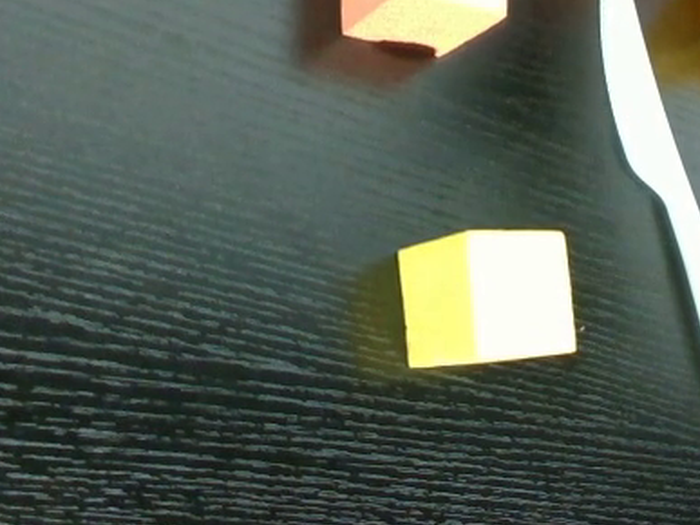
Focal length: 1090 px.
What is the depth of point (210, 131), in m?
0.32
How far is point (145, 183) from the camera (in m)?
0.30
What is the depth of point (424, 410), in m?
0.34
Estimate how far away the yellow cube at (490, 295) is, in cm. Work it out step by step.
Actual size: about 5.1 cm
Opposite edges: (404, 304), (570, 287)
Size in the image = sqrt((570 - 404)^2 + (304 - 287)^2) = 167 px
Distance from the camera = focal length * actual size / size in the image = 1090 * 5.1 / 167 = 33.3 cm
